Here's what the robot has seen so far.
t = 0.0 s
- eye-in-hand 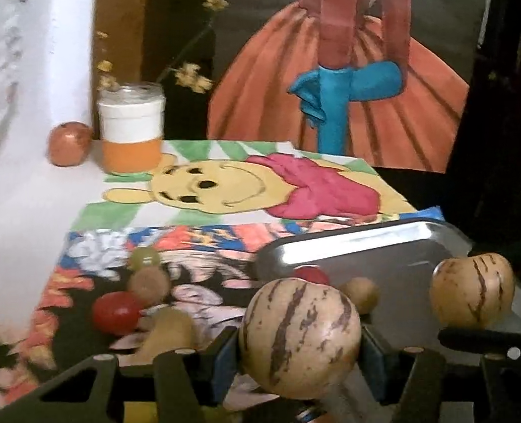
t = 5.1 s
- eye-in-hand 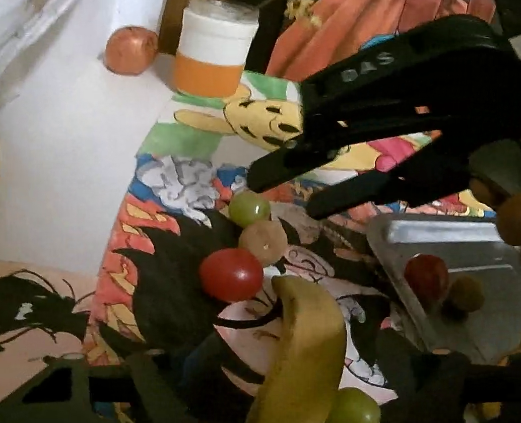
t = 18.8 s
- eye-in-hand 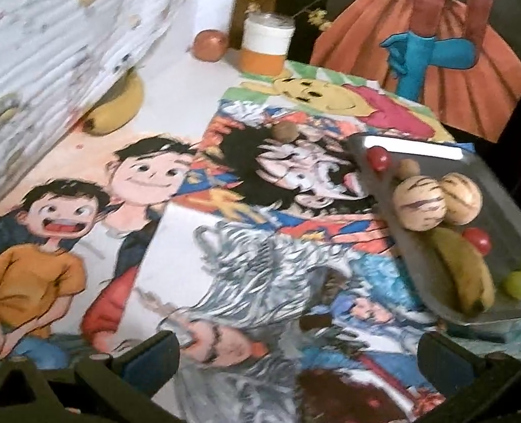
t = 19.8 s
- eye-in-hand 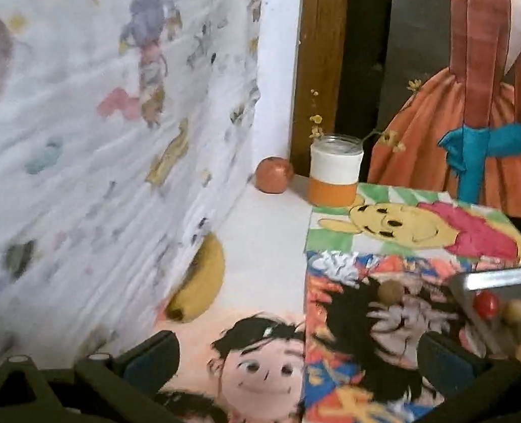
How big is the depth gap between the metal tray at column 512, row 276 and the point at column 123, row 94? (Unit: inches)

8.3

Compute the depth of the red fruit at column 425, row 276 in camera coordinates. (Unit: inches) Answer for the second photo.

8.6

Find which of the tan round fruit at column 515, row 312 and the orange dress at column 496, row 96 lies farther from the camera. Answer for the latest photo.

orange dress

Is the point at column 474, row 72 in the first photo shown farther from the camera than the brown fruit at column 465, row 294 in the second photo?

Yes.

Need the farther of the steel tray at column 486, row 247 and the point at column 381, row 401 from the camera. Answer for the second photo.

steel tray at column 486, row 247

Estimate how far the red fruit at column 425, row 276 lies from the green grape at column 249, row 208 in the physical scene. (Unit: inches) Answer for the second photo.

4.7

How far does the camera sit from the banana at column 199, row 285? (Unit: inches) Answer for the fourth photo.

13.4

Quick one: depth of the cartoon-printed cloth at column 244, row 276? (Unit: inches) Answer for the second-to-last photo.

9.7

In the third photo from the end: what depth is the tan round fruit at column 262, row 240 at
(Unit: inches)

8.0

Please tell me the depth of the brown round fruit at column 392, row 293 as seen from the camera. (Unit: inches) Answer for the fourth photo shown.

14.0

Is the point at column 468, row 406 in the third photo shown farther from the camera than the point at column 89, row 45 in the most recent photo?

No.

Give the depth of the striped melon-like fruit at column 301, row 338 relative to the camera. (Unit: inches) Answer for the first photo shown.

5.0

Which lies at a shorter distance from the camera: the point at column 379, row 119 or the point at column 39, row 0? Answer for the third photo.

point at column 39, row 0

